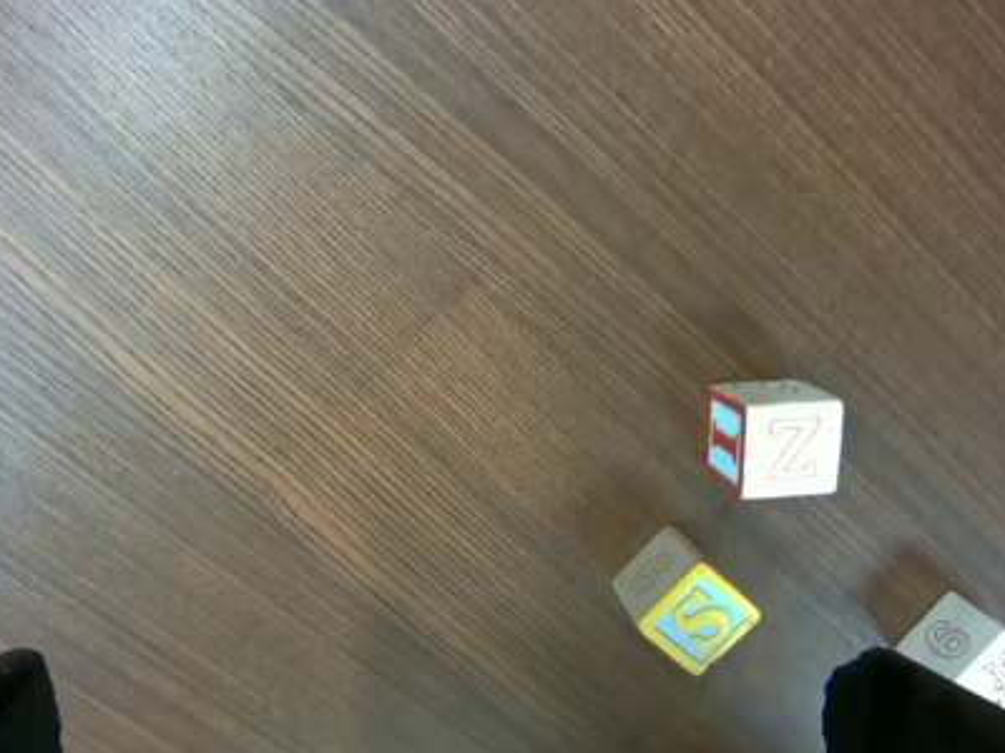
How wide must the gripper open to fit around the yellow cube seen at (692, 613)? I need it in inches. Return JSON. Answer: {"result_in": 1.6}
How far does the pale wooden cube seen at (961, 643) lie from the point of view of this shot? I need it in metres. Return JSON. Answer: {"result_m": 0.275}
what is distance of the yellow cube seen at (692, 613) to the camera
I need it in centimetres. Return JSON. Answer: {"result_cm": 25.4}
